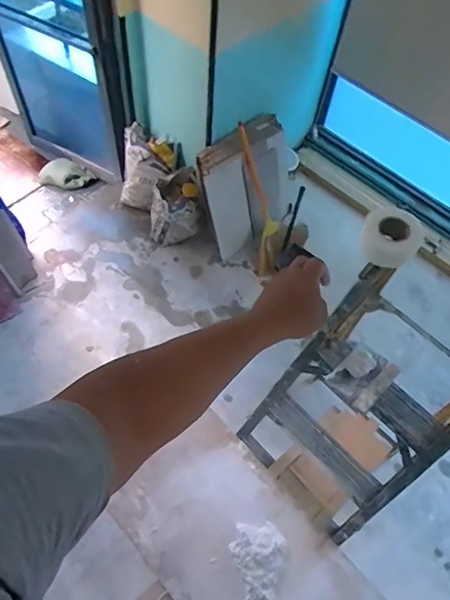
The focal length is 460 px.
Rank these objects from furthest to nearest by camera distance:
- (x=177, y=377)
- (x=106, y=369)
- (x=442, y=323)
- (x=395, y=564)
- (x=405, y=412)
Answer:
(x=442, y=323), (x=395, y=564), (x=405, y=412), (x=177, y=377), (x=106, y=369)

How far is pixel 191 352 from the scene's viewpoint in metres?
0.505

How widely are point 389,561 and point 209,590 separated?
1.362 metres

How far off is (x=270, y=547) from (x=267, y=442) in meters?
1.208

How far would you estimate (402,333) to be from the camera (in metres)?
2.548

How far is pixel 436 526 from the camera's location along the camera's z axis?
2204 millimetres

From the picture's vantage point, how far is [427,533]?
2202 mm

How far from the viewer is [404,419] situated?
990 mm

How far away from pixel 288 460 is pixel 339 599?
37.4 centimetres

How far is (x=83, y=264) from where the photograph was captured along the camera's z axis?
2793 millimetres

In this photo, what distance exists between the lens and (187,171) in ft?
8.825

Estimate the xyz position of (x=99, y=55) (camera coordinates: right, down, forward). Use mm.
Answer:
(-643, -1249, 2370)

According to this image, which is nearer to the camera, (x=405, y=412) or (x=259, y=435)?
(x=405, y=412)

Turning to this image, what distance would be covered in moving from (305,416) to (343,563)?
41.9 cm

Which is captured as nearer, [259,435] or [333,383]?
[333,383]

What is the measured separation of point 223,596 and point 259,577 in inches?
4.14

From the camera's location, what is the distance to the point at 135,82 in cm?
253.3

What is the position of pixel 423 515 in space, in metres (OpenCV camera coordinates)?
(0.962, 1.042, 2.243)

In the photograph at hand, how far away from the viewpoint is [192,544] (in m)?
1.276

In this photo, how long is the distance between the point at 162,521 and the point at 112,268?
5.645 ft

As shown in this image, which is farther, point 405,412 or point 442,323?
point 442,323

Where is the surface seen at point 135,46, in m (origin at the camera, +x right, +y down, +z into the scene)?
(-0.469, -1.327, 2.424)

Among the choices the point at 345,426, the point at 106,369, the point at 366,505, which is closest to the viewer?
the point at 106,369
